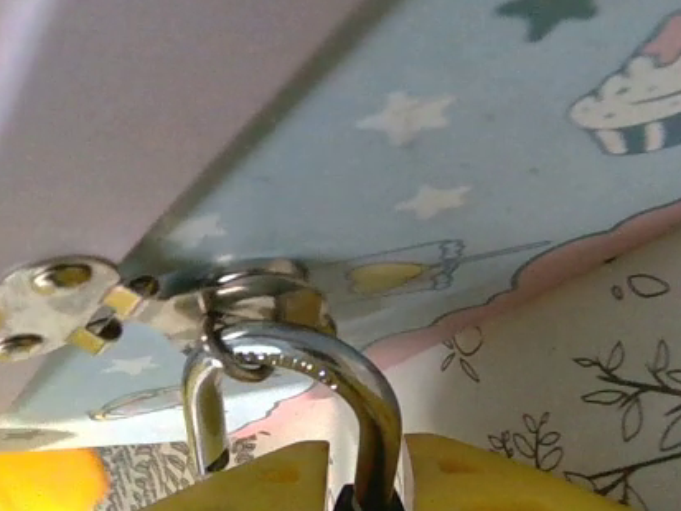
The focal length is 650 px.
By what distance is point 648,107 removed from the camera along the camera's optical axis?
59mm

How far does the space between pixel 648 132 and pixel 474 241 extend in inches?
0.96

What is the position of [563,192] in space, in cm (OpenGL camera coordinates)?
(2.5, 0.7, -7.1)

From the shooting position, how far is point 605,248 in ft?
0.270

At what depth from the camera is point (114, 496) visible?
0.709ft

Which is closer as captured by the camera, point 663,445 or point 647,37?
point 647,37

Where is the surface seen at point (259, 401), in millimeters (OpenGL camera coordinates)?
(-16, -29, -130)

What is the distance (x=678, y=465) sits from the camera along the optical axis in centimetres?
7.6

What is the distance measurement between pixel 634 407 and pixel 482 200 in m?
0.035

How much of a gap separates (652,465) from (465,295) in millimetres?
32

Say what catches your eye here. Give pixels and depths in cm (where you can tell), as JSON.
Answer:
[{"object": "hasp", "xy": [42, 304]}, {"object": "pale blue-pink cartoon tin", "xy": [487, 79], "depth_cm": 5.3}]

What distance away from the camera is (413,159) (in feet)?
0.202

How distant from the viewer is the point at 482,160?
0.209ft

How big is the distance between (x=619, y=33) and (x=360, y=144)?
0.077 ft

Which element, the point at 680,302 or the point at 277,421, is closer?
the point at 680,302

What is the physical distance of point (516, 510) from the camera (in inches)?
2.83

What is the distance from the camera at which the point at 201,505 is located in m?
0.074
